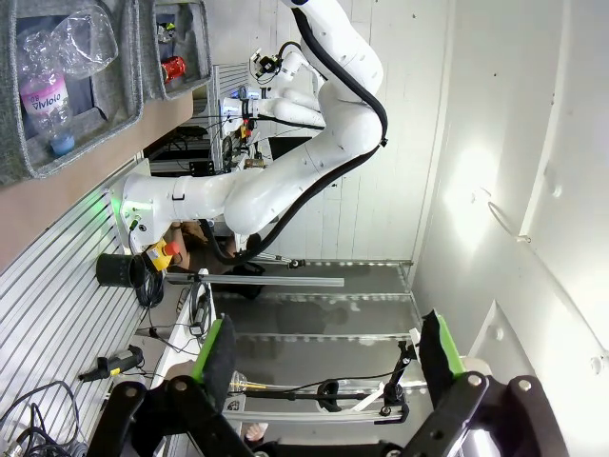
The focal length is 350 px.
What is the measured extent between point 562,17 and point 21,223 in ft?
7.578

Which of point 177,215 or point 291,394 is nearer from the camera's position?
point 177,215

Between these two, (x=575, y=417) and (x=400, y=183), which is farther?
(x=400, y=183)

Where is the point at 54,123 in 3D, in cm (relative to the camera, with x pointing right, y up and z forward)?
(-30.1, 13.2, 31.6)

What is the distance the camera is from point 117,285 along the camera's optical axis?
733 millimetres

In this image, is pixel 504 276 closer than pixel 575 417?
No

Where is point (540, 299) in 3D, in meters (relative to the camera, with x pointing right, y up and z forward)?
(1.384, -0.387, 1.708)

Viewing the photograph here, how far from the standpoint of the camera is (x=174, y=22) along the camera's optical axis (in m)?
0.683

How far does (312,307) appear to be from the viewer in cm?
362.1

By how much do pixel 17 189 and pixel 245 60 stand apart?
325.1 centimetres

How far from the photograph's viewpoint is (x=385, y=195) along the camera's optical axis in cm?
372.8

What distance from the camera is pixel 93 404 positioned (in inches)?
24.87

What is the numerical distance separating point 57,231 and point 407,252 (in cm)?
390.5

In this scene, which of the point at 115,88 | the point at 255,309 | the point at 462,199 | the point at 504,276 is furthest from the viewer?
the point at 255,309

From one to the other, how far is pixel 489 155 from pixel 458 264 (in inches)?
39.94

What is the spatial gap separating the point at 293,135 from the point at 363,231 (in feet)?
5.345

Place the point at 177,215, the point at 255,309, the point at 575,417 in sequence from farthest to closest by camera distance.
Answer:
the point at 255,309, the point at 575,417, the point at 177,215

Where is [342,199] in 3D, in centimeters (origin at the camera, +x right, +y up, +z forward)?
(37.8, 38.6, 378.1)

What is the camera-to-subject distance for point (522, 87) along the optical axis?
1.858m

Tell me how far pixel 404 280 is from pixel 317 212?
1.322m

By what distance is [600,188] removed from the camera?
48.62 inches

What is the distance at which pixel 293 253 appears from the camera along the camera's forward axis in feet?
13.694

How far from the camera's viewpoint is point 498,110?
2.214 m
